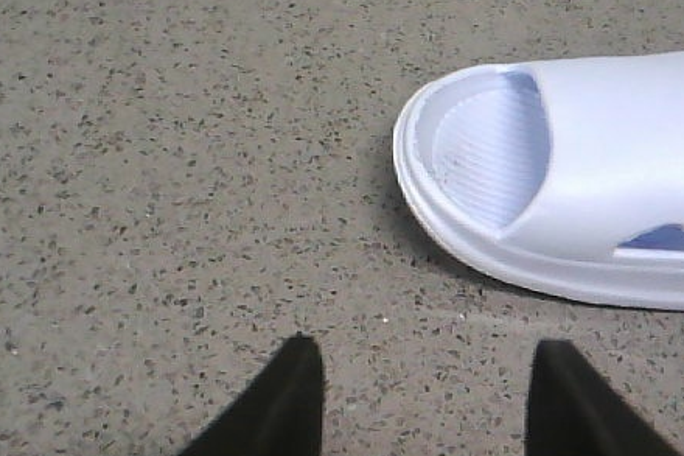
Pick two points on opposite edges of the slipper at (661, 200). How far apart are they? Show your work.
Physical size ≈ 9.1 cm
Endpoints: (661, 55), (661, 307)
Size in pixels = 307 - 55 = 252 px
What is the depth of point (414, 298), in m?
0.253
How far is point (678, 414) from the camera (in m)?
0.247
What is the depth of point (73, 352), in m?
0.219
